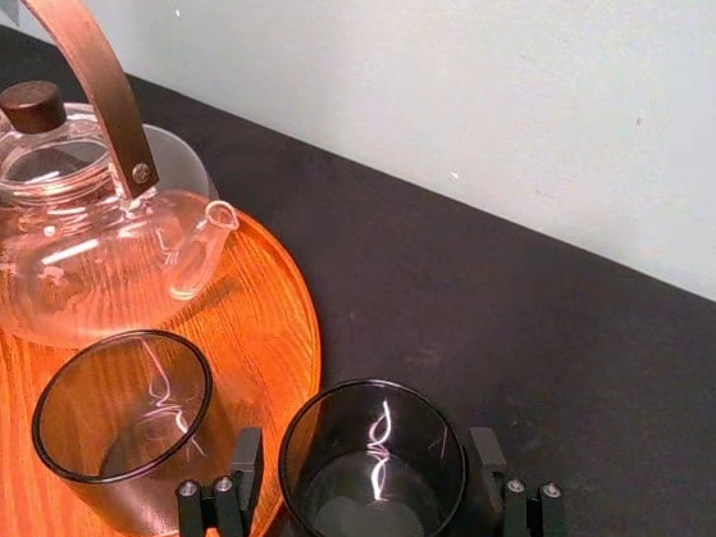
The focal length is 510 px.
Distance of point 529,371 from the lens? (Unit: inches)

10.5 in from the camera.

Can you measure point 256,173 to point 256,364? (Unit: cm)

The distance is about 19.7 cm.

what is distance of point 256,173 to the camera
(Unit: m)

The camera is 0.415 m from point 256,173.

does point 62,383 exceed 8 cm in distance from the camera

yep

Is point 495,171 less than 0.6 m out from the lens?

yep

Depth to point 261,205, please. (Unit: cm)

Close to 38.3 cm.

